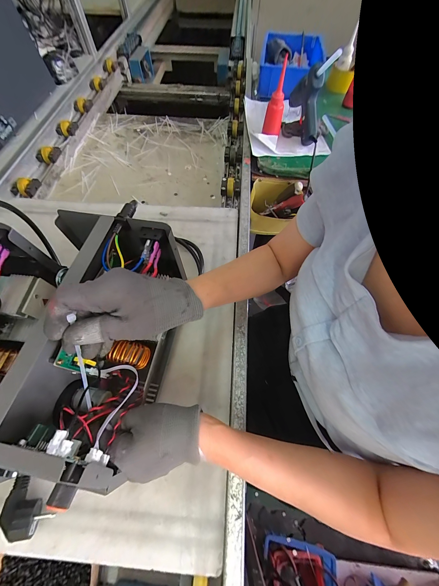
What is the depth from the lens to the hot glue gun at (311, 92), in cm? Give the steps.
Edge pixels: (337, 49), (309, 145)
True size parallel to the image plane ≈ 25.2 cm
Size in the image = √((337 - 309)² + (145 - 49)²) = 100 px
Focal length ≈ 230 px
Distance = focal length · true size / size in the image = 230 · 25.2 / 100 = 58.0 cm
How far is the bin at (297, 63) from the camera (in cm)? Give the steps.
Edge pixels: (260, 59), (325, 58)
True size parallel to the image plane ≈ 22.3 cm
Size in the image = √((325 - 260)² + (59 - 58)²) = 65 px
Distance = focal length · true size / size in the image = 230 · 22.3 / 65 = 78.9 cm
